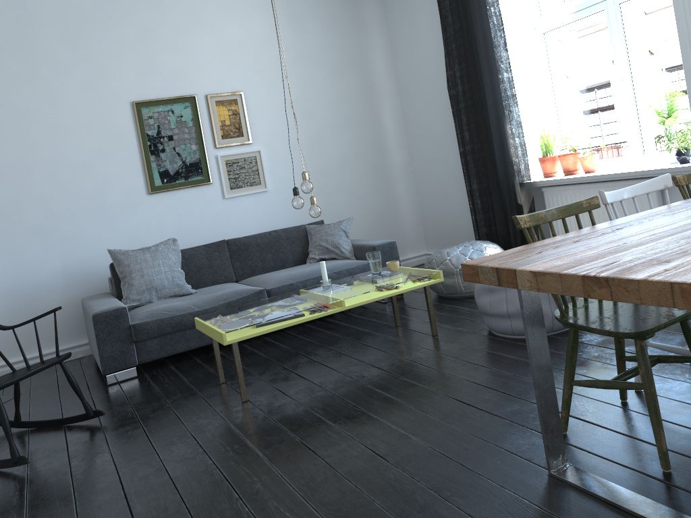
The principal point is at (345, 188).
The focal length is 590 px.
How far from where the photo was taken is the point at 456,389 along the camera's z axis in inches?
110

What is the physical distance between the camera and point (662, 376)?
2.54m

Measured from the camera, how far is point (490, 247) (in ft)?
15.1

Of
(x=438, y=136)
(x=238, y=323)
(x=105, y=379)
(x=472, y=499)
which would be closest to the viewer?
(x=472, y=499)

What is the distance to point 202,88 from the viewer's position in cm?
542

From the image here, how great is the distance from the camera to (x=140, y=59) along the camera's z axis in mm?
5189

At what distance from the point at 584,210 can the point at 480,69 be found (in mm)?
2929

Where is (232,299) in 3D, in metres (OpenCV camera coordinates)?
(-0.81, 0.80, 4.25)

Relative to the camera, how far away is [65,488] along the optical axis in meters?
2.46

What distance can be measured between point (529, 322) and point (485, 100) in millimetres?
3422

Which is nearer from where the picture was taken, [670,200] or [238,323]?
[670,200]

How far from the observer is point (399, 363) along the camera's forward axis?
3303 mm

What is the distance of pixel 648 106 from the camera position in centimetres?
445

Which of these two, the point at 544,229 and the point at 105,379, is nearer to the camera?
the point at 105,379

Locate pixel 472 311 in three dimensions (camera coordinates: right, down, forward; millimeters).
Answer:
(876, 857, 4114)

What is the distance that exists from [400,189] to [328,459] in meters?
4.22

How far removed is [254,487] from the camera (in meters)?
2.19

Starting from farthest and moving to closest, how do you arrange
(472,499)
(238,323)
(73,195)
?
(238,323) > (73,195) > (472,499)

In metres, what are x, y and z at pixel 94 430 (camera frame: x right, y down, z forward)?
(-1.30, 1.26, 3.08)

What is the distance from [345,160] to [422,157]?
0.83 metres

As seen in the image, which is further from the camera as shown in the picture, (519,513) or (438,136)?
(438,136)

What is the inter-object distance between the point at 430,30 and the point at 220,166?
240 cm

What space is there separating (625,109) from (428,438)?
10.8 feet
